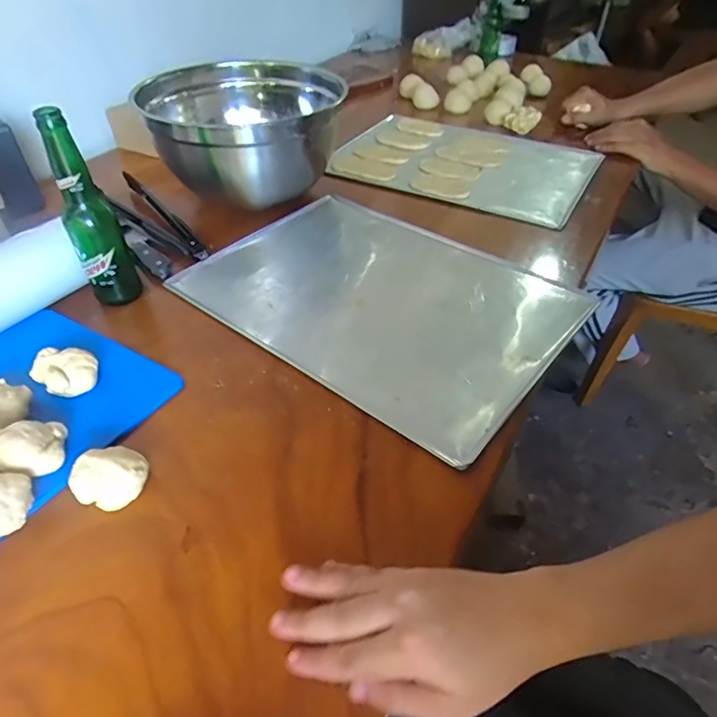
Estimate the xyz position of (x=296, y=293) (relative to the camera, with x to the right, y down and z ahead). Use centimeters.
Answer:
(-8.1, -8.4, 65.2)

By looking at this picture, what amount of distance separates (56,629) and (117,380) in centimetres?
23.2

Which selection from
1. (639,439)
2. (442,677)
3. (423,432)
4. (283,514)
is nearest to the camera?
(442,677)

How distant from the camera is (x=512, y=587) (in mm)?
311

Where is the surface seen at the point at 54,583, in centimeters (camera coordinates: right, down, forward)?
(-22.5, 16.6, 37.0)

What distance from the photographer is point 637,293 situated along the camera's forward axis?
118.2cm

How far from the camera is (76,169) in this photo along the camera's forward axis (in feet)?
1.71

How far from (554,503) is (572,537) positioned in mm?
86

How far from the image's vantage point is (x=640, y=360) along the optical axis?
148.4 centimetres

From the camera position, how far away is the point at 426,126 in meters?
1.05

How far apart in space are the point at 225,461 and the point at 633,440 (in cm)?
128.3

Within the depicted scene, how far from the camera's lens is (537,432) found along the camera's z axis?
138.4cm

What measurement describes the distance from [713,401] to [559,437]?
1.804 ft

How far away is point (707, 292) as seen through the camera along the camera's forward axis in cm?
109.6

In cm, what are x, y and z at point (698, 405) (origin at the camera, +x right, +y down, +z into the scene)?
(102.9, 14.3, 151.3)

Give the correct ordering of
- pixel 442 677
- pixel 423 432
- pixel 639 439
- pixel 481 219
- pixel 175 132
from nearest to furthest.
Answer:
pixel 442 677 → pixel 423 432 → pixel 175 132 → pixel 481 219 → pixel 639 439

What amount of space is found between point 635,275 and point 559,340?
2.374 feet

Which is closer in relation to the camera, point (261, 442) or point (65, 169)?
point (261, 442)

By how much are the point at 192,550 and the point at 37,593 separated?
0.11m

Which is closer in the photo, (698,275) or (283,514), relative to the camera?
(283,514)

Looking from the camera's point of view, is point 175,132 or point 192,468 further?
point 175,132

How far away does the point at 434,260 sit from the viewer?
67.7cm

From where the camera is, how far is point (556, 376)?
152.7cm
